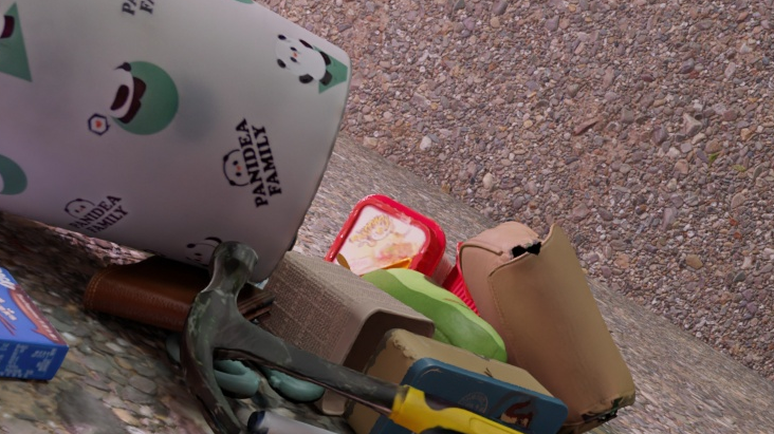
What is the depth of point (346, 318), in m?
0.710
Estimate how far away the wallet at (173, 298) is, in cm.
68.6
